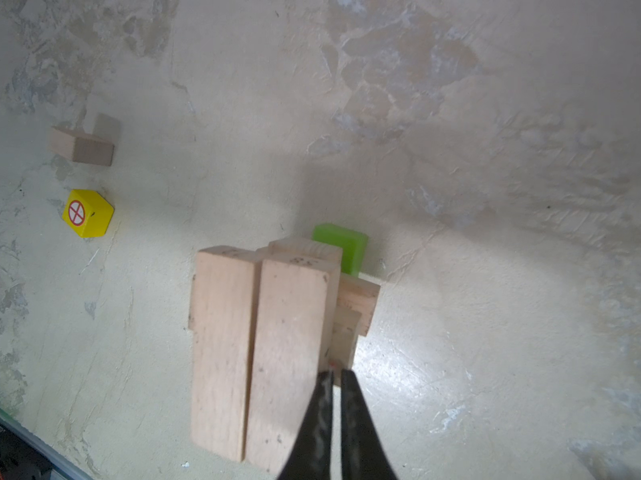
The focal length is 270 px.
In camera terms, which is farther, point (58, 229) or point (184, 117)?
point (58, 229)

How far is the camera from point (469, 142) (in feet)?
0.517

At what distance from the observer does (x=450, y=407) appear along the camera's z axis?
6.94 inches

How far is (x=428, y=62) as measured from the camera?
0.527ft

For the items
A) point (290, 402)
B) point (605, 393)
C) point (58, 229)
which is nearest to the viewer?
point (290, 402)

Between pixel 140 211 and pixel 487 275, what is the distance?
28.0 centimetres

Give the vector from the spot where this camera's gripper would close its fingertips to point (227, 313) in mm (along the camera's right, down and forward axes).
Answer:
(-38, -24, 6)

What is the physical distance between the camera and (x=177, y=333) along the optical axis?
25.0cm

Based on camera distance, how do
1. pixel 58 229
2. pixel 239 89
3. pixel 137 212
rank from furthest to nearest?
pixel 58 229 → pixel 137 212 → pixel 239 89

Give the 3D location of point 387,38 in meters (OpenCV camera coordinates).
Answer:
(0.043, -0.119, 0.167)

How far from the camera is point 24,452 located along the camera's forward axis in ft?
1.108

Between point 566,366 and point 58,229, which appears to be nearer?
point 566,366

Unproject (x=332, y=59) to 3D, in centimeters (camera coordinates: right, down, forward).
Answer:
(0.8, -11.4, 18.0)

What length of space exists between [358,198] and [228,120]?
4.57 inches

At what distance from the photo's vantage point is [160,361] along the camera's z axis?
0.852 feet

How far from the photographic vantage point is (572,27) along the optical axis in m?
0.136

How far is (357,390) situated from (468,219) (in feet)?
0.410

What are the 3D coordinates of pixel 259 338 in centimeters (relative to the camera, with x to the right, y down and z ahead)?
(-2.1, 3.3, 9.8)

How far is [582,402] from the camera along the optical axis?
5.92 inches

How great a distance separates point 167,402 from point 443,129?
0.314 metres

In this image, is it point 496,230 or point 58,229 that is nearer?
point 496,230

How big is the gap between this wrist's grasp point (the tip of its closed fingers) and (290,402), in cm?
1.6

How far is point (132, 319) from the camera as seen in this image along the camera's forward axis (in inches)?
10.50

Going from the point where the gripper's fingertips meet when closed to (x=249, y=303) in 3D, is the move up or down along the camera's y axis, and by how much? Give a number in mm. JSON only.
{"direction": "up", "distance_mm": 29}

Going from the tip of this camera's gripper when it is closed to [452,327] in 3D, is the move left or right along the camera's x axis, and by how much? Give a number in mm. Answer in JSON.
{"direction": "right", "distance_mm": 81}

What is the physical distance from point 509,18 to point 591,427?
0.227 metres

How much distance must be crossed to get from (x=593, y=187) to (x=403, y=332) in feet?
0.438
